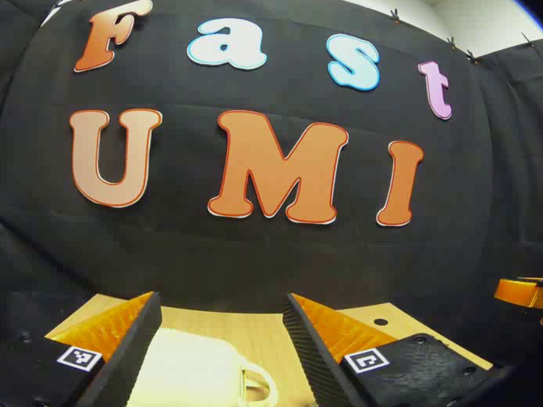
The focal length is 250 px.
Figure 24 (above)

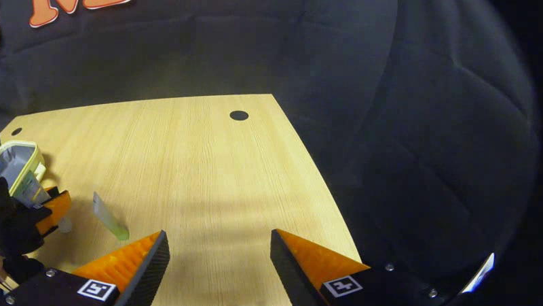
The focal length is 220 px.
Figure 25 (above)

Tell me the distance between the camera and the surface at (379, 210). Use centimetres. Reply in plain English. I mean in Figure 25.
Roughly 77.2 centimetres from the viewpoint.
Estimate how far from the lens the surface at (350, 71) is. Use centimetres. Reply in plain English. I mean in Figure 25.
Approximately 62.6 centimetres.
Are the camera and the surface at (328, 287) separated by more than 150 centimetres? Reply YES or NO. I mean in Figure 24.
NO.
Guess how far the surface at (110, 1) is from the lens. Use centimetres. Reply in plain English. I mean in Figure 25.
Approximately 31.1 centimetres.
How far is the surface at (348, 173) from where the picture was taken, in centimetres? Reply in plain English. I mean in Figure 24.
Close to 78.5 centimetres.
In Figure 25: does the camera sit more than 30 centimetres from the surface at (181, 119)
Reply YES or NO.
YES.
